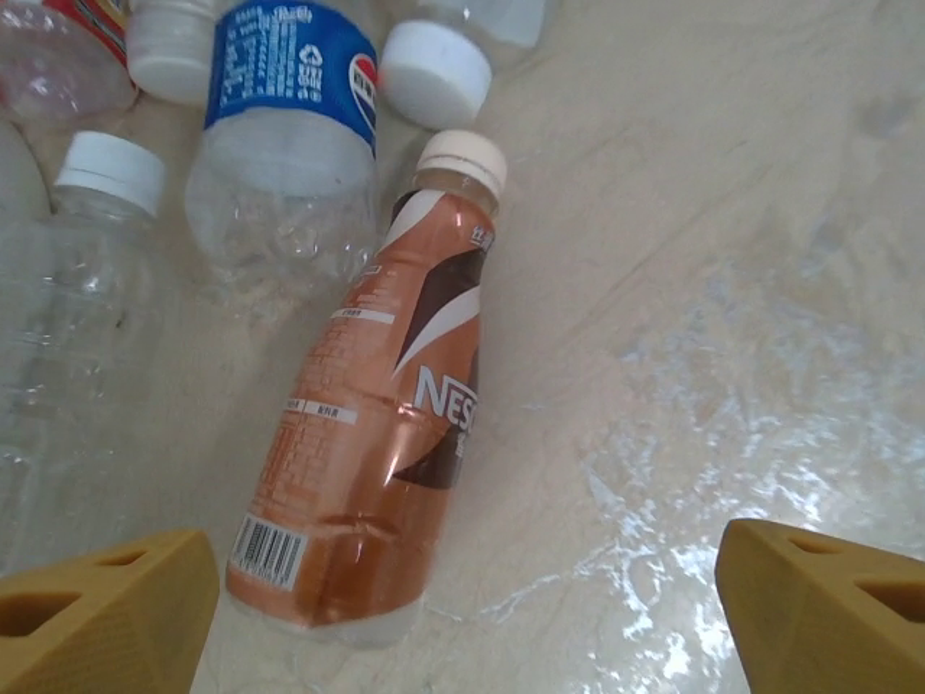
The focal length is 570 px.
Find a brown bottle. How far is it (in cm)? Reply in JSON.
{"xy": [383, 420], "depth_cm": 15.4}
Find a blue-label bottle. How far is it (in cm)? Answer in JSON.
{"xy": [289, 130], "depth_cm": 17.1}
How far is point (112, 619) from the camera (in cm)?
7.0
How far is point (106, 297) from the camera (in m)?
0.175
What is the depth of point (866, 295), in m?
0.209
